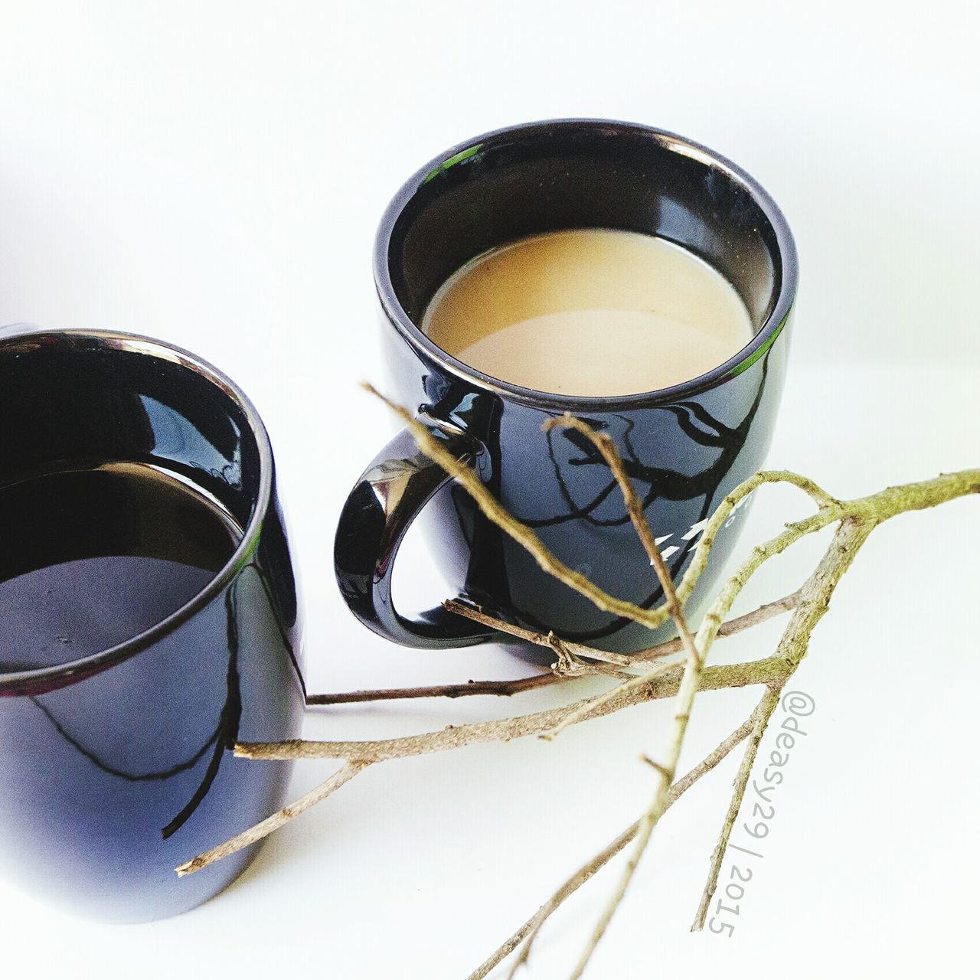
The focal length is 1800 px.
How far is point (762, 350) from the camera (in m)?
0.366
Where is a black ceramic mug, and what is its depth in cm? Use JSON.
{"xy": [511, 417], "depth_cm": 35.8}
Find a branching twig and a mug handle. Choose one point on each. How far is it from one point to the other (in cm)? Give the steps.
Branching twig: at (517, 723), depth ≈ 35.0 cm
Mug handle: at (386, 533), depth ≈ 36.5 cm
Difference in the image plane ≈ 4.5 cm
Depth difference = 36.5 − 35.0 = 1.5 cm
Total distance = √(difference in the image plane² + depth difference²) = √(4.5² + 1.5²) = 4.7 cm
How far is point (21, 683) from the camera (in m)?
0.314
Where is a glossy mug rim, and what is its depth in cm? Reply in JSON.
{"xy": [592, 401], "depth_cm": 35.2}
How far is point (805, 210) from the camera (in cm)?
49.5
